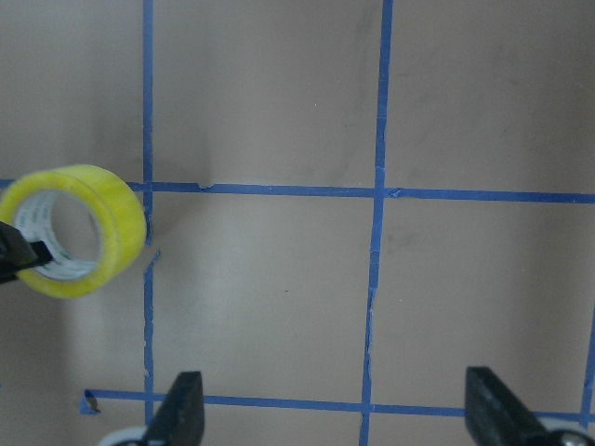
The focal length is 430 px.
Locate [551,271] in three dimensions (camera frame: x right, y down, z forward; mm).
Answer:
(264, 51, 451)

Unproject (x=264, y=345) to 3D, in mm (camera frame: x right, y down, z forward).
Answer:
(-38, 135, 476)

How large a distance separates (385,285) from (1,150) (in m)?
0.438

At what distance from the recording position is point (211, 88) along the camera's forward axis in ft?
1.457

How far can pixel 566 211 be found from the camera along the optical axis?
0.443m

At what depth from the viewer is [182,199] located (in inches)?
18.11

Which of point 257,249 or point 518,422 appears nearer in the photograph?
point 518,422

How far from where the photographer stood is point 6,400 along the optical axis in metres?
0.500

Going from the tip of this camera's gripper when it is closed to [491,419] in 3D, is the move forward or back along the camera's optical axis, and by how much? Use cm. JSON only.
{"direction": "back", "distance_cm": 3.5}

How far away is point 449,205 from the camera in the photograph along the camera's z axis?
1.468ft

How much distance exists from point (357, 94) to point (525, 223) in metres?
0.219

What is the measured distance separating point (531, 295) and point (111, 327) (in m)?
0.457

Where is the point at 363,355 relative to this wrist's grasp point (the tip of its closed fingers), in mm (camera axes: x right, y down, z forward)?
(59, 87, 312)

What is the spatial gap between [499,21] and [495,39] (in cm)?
1.7

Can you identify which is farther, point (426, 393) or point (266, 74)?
point (426, 393)

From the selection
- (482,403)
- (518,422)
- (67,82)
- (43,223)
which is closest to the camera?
(518,422)

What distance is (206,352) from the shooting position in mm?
481

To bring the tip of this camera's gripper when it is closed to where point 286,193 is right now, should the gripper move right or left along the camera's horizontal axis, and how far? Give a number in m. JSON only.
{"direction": "left", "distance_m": 0.025}

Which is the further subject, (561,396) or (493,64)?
(561,396)

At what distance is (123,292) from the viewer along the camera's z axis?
47.6cm

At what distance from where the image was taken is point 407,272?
458 mm

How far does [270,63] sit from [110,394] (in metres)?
0.406

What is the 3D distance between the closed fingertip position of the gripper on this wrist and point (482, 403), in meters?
0.052

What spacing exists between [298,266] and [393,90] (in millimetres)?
205

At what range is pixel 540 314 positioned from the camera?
457 mm

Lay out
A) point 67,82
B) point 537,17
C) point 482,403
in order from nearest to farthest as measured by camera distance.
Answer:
point 482,403 < point 537,17 < point 67,82

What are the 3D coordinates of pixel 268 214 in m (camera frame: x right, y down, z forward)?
(-0.033, -0.009, 0.458)
